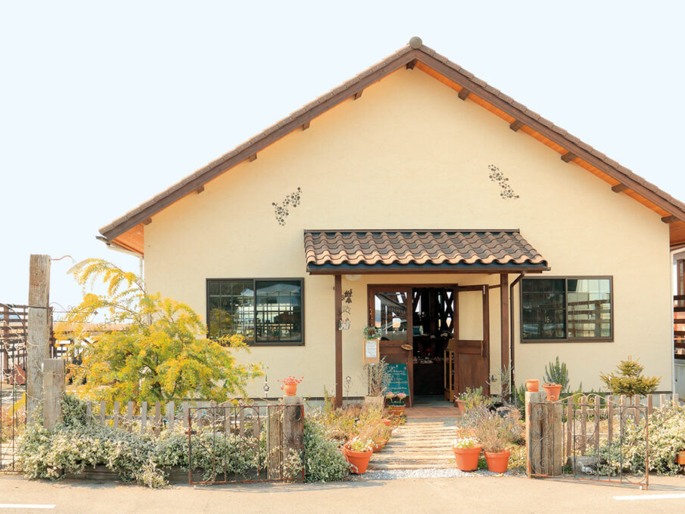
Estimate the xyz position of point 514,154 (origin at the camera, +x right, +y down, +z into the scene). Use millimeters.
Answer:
(3554, -2115, 12729)

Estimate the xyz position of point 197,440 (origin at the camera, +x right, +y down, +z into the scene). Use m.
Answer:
(-1.91, 2.42, 8.04)

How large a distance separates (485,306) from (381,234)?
99.2 inches

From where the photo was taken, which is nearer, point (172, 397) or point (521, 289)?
point (172, 397)

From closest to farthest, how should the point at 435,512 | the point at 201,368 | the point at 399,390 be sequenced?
the point at 435,512 → the point at 201,368 → the point at 399,390

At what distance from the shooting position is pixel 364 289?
12.4 metres

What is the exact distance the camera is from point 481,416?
31.2 feet

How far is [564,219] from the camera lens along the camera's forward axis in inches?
501

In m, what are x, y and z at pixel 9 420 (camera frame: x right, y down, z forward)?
(-5.85, 2.86, 10.66)

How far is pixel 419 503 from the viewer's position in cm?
728

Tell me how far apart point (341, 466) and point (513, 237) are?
20.3 ft

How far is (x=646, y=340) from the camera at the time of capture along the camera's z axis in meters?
12.8

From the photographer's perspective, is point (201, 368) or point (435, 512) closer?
point (435, 512)

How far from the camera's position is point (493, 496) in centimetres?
751

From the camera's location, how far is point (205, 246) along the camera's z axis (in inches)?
474

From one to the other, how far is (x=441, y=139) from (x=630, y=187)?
3.79m

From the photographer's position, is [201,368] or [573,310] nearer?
[201,368]

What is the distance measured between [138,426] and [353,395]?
4935 millimetres

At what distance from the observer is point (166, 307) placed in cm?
948

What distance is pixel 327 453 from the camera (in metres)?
8.22

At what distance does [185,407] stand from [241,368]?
53.6 inches

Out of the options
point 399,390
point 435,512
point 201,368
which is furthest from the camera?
point 399,390

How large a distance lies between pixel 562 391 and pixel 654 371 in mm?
2087
